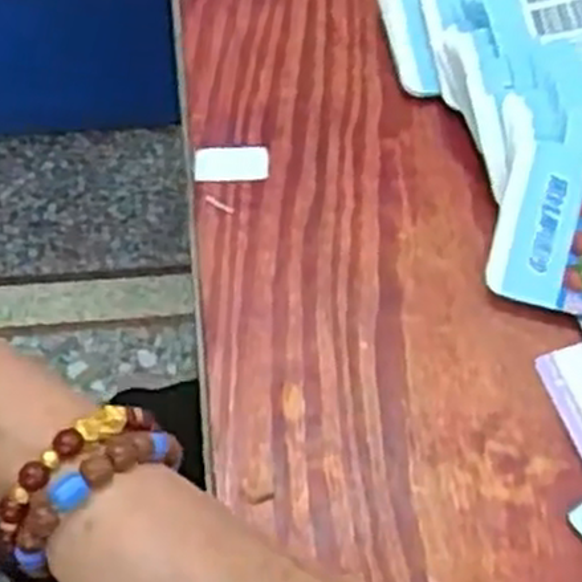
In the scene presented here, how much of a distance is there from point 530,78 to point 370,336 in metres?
0.129

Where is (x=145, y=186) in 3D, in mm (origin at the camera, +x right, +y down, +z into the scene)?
(-177, -127, 1220)

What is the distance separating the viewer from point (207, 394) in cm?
40.9

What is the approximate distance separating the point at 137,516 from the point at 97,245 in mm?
955

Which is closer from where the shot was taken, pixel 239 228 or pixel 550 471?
pixel 550 471

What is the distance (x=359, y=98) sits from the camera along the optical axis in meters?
0.465

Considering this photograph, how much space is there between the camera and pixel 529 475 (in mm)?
379

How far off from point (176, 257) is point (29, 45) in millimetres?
292

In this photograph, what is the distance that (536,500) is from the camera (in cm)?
37.5

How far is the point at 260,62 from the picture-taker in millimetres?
473

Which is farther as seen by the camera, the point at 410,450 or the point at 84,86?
the point at 84,86

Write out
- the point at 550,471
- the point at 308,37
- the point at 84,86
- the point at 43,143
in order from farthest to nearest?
the point at 43,143, the point at 84,86, the point at 308,37, the point at 550,471

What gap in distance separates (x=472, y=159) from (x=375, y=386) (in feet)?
0.389

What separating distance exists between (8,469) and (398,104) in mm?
263

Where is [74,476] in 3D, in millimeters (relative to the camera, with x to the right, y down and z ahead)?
(-57, 49, 262)

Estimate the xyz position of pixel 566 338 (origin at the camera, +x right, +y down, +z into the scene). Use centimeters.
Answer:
(11.2, 1.9, 40.6)

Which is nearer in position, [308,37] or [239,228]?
[239,228]

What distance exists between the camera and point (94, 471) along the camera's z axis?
0.264 m

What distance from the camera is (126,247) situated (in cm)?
119.0

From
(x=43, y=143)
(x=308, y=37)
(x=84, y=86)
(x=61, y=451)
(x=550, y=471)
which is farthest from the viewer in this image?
(x=43, y=143)

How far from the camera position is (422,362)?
0.404 meters

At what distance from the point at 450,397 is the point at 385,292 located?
5.1cm

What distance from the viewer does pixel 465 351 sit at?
40.6 centimetres
